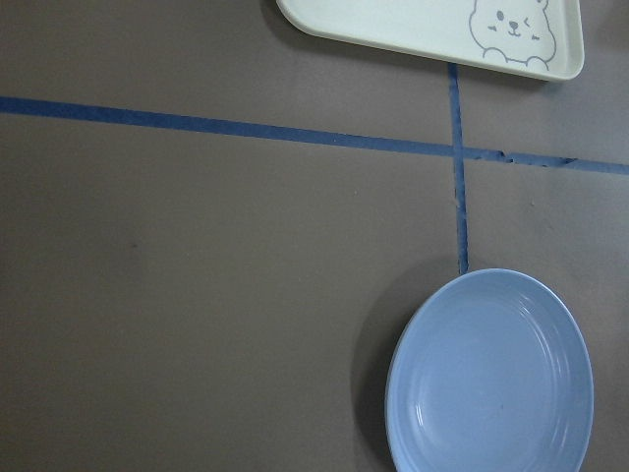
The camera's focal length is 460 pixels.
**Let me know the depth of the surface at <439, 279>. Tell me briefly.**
Looks like 36.9 cm.

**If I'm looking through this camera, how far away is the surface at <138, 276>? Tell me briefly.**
About 28.7 cm from the camera.

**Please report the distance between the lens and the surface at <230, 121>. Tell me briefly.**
Approximately 31.8 cm.

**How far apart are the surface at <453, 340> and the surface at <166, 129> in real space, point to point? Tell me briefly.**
Looks like 26.5 cm.

